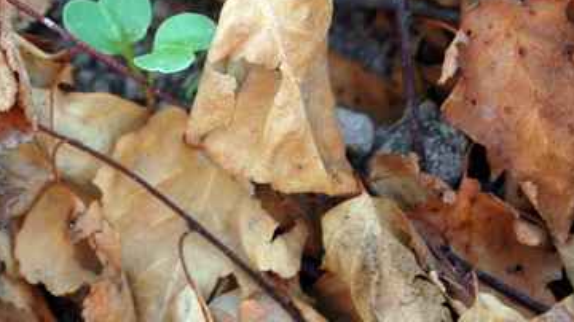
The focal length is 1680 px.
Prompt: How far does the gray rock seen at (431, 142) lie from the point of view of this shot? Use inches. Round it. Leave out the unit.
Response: 10

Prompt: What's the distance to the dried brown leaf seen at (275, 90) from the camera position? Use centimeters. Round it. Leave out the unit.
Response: 25

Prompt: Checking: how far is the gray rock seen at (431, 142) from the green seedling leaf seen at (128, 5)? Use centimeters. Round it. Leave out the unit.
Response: 5

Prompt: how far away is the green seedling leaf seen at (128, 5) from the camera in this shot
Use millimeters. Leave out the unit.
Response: 258

